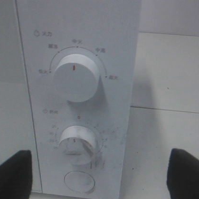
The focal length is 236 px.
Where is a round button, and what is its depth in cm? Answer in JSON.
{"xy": [79, 181], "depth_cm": 27.5}
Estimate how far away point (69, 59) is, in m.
0.184
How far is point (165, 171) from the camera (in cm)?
35.9
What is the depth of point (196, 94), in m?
0.574
